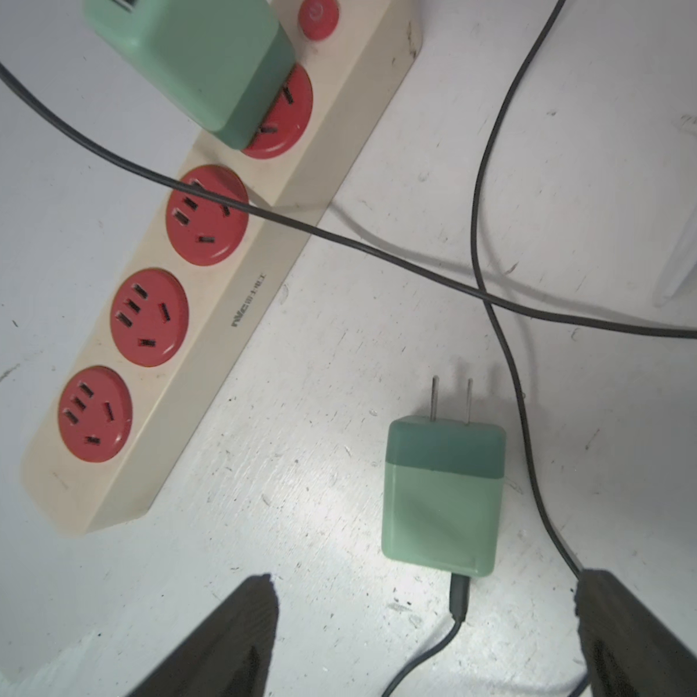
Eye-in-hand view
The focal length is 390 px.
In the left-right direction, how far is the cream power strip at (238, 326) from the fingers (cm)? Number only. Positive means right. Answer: -7.0
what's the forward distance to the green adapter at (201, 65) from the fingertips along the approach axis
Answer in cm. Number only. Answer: 7.6
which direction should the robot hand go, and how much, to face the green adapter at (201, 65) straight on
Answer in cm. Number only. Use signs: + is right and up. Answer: (-6.0, 11.0)
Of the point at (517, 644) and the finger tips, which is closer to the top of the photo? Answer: the finger tips
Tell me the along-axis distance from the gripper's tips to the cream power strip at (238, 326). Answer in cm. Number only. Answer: 9.3
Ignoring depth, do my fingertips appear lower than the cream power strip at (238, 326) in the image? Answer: yes
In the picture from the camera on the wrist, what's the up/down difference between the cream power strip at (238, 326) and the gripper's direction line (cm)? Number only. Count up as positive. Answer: 2.7
